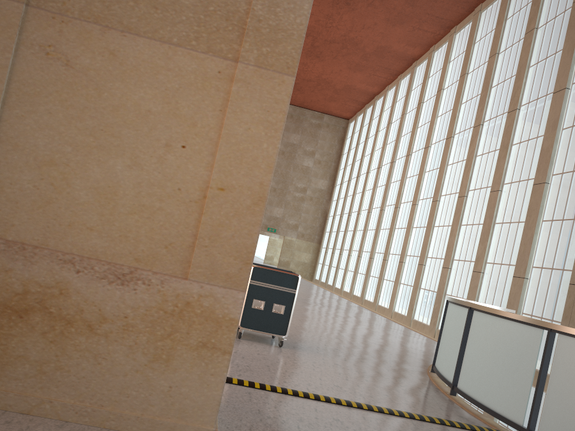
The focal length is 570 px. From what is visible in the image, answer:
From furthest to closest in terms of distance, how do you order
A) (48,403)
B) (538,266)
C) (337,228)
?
(337,228), (538,266), (48,403)

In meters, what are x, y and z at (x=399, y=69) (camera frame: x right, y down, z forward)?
(8.46, -10.96, 43.11)

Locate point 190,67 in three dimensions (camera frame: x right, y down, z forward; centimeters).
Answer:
(-89, -136, 528)

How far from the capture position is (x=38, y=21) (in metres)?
5.12

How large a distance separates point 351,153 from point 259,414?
2007 inches

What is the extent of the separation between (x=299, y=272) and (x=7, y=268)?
55.1 m

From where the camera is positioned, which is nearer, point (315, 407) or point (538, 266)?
point (315, 407)

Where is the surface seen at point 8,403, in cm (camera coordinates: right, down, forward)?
(-244, 165, 490)

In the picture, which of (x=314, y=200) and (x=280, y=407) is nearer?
(x=280, y=407)

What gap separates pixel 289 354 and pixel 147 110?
6.82 metres

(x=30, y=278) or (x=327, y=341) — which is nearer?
(x=30, y=278)

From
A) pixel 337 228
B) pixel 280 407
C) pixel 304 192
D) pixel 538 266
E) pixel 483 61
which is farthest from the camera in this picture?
pixel 304 192

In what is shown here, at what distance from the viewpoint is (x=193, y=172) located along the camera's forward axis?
5.24 meters

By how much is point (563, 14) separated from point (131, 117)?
22040 millimetres

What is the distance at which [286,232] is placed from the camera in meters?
59.6

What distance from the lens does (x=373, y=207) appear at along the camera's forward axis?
43096 millimetres

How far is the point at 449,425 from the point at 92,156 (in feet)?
19.9

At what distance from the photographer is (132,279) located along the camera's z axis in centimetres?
510

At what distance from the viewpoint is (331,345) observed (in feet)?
44.0

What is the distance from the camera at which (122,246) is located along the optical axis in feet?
16.8

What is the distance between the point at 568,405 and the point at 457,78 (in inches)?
1072

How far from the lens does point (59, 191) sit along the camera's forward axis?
5.08 metres

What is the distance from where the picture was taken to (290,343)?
40.3ft
